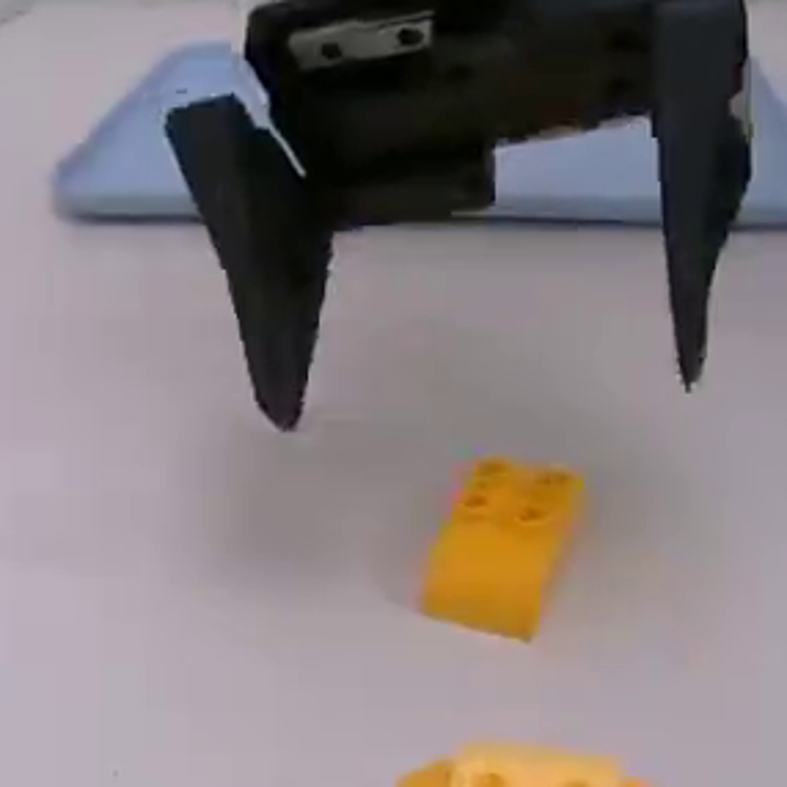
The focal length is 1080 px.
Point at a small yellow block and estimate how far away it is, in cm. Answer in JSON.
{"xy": [496, 546], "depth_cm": 28.9}
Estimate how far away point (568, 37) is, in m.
0.251
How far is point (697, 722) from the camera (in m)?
0.264
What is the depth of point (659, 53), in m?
0.236
